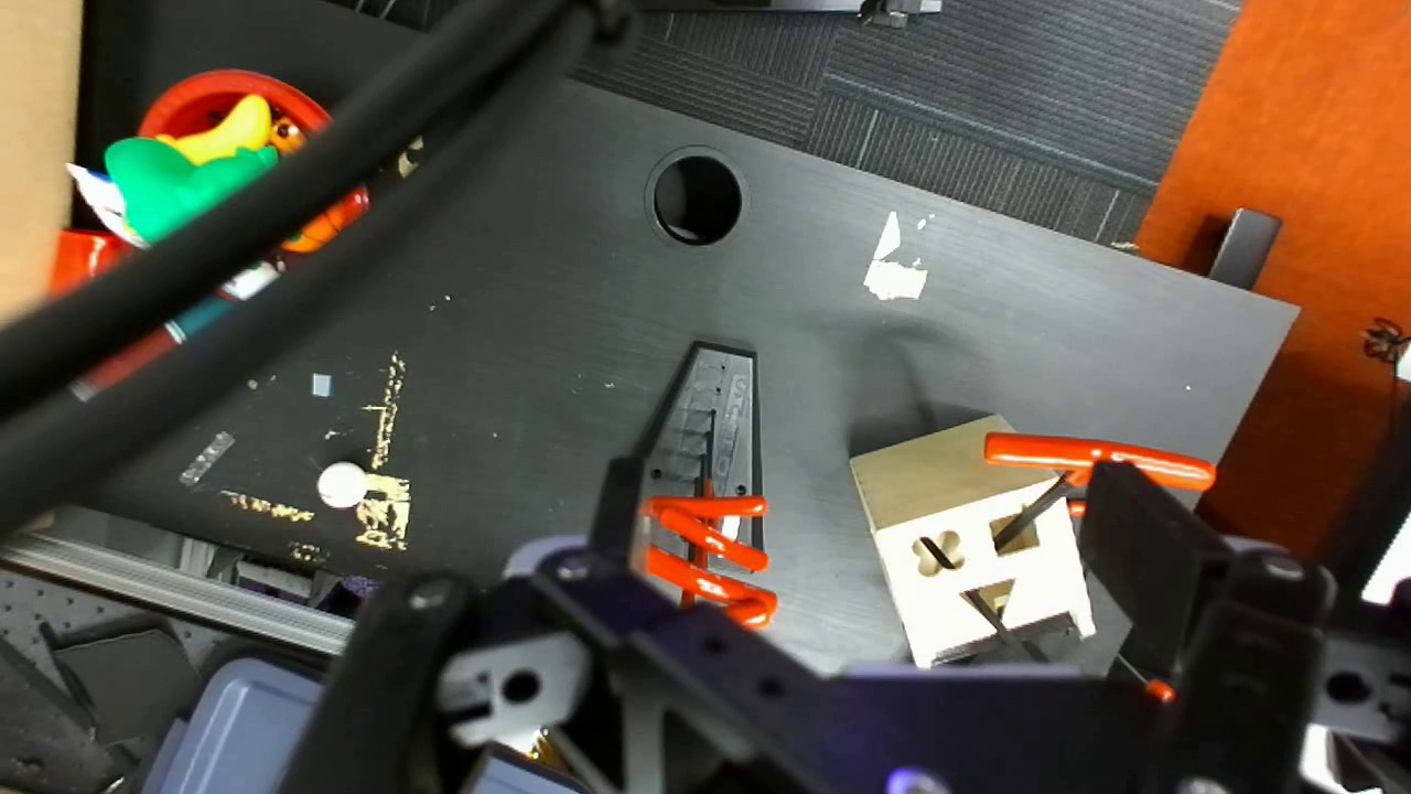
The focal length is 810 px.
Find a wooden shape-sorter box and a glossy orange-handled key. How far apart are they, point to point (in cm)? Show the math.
Wooden shape-sorter box: pixel (938, 494), depth ≈ 62.5 cm
Glossy orange-handled key: pixel (1011, 450), depth ≈ 48.9 cm
Gap across the image ≈ 4.3 cm
Depth gap = 62.5 − 48.9 = 13.6 cm
Straight-line distance = √(gap across the image² + depth gap²) = √(4.3² + 13.6²) = 14.3 cm
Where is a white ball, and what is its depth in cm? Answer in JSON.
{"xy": [345, 478], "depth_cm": 74.2}
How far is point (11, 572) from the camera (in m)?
0.715
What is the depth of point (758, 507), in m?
0.552
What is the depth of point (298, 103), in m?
0.609
